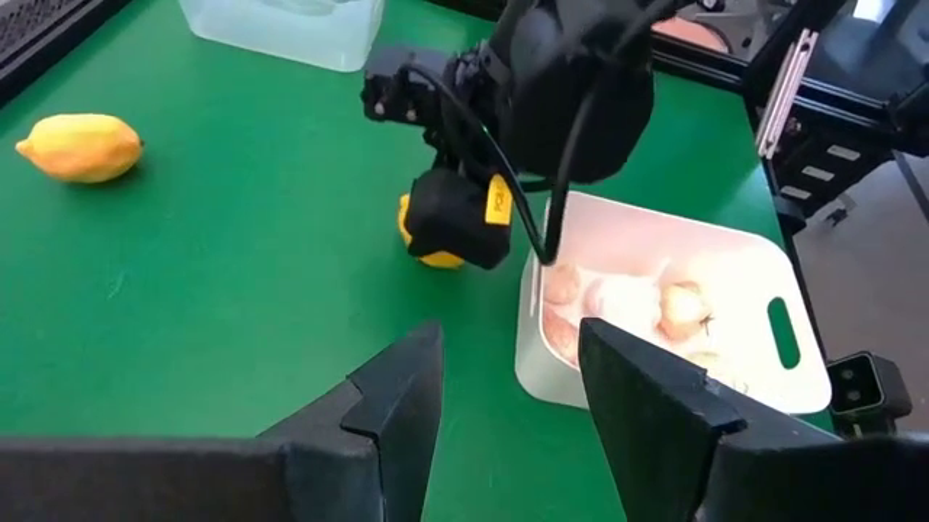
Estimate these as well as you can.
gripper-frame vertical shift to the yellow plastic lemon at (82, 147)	up: 2cm
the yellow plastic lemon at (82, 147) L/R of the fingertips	left
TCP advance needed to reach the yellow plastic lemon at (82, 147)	24cm
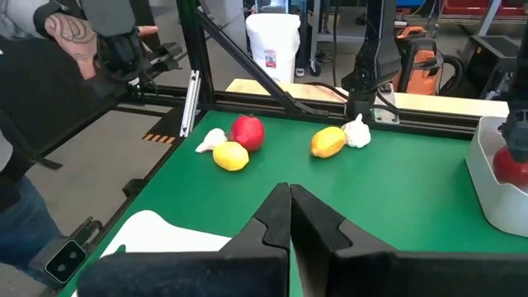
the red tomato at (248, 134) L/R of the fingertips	left
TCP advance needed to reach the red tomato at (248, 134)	38cm
